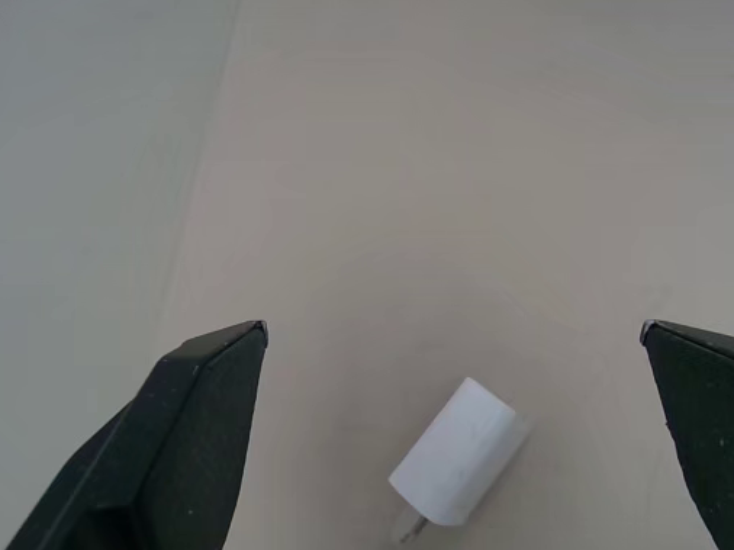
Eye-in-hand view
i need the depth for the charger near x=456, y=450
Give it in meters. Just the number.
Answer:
0.177
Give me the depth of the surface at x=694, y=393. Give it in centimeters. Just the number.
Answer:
8.3
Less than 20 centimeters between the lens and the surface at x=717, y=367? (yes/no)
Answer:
yes
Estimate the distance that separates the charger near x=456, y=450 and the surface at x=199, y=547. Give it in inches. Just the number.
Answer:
4.7
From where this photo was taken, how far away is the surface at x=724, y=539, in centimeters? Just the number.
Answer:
7.5
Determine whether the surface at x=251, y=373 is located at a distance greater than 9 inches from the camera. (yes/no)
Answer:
no
